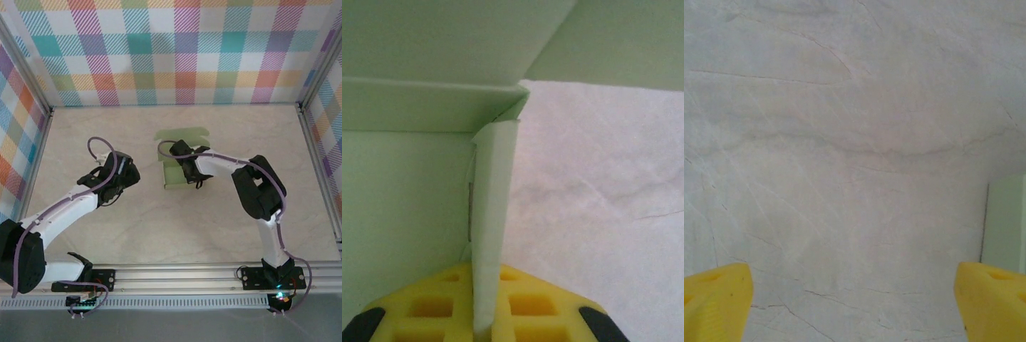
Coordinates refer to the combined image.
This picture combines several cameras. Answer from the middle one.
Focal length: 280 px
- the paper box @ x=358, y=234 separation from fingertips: 1.6 in
